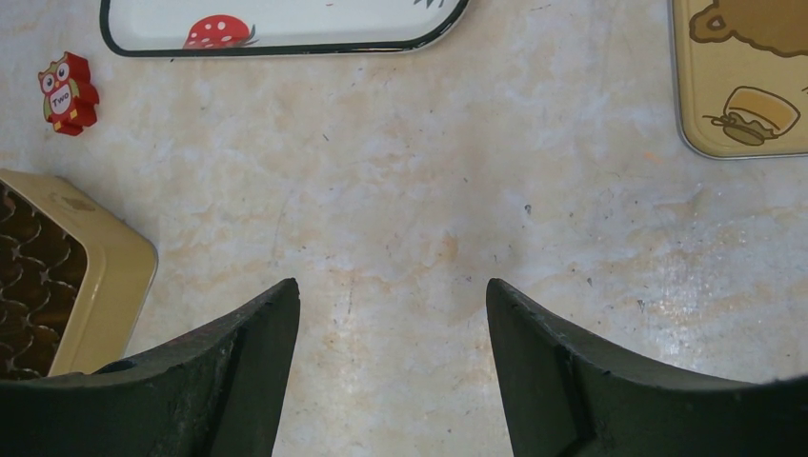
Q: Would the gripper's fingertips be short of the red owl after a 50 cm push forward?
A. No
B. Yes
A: A
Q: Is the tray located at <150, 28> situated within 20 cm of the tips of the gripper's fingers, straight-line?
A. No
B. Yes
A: A
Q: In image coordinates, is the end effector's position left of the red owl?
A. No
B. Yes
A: A
